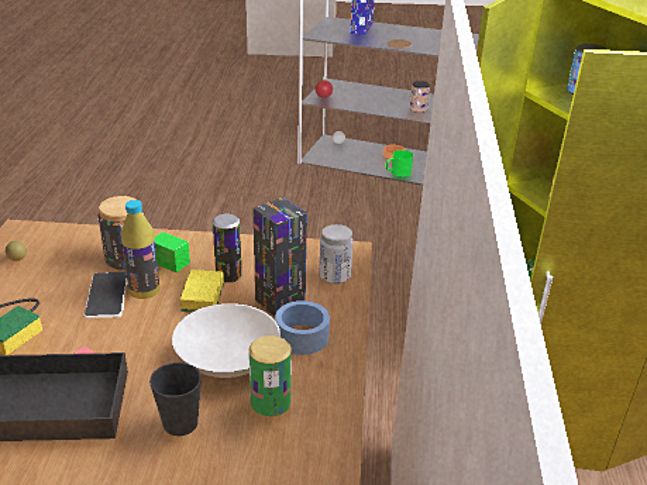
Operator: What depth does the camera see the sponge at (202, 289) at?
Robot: 1.47 m
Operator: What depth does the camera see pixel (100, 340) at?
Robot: 1.38 m
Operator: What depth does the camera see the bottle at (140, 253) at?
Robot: 1.44 m
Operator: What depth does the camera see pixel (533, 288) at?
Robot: 1.74 m
